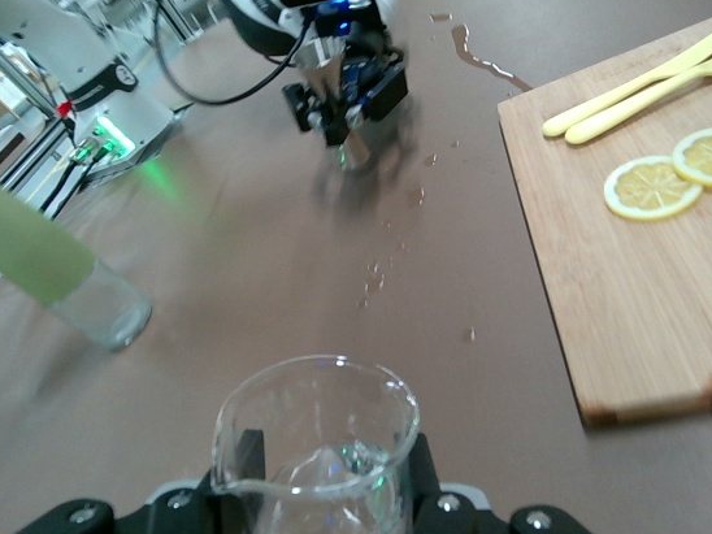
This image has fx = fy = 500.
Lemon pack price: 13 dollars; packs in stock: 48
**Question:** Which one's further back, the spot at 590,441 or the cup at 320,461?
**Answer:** the spot at 590,441

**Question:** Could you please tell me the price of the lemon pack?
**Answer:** 13 dollars

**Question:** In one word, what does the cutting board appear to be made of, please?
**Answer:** Wood

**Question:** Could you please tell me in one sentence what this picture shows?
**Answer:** A robot gripper holds a clear container over a brownish tabletop with water drops on it, near a cutting board with lemon slices and another robot arm.

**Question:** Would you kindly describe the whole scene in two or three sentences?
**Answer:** A dark gripper at the bottom of the view holds a clear, round container above a brownish table dotted with spilled liquid. On the right, a board holds lemon slices and two pale yellow utensils, while a clear container with a green band is on the left. At the top, there is robotic equipment with black cables and a glowing green light.

